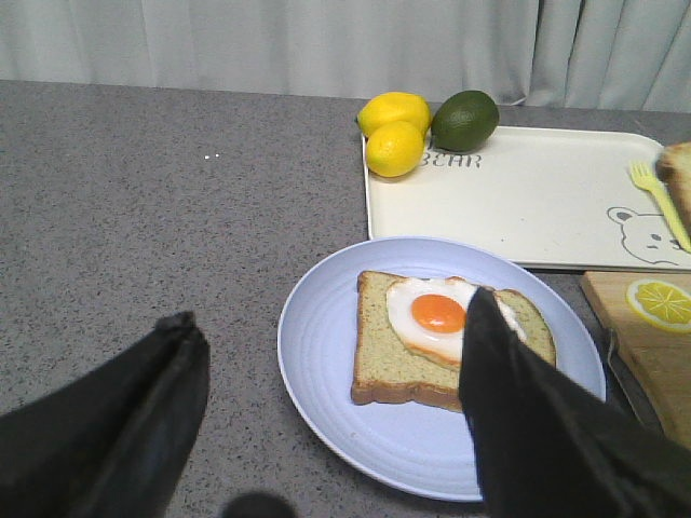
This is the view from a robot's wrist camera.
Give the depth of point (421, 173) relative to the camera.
60.4cm
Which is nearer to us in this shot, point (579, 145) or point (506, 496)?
point (506, 496)
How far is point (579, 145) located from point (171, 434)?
68.6cm
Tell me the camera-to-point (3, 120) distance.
64.0cm
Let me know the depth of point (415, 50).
71.7cm
